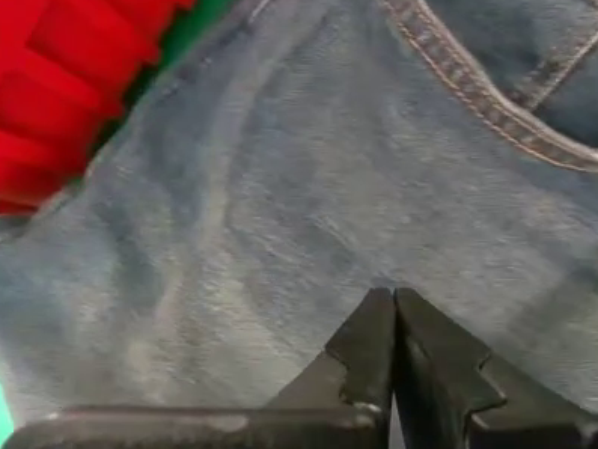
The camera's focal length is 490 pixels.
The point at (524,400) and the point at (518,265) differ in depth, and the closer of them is the point at (524,400).
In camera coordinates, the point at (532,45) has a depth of 17 cm.
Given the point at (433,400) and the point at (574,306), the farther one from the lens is the point at (574,306).
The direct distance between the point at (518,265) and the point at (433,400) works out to 11 cm.
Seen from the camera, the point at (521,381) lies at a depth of 6 cm.
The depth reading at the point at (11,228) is 23 cm.
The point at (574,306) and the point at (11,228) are 23 cm apart.
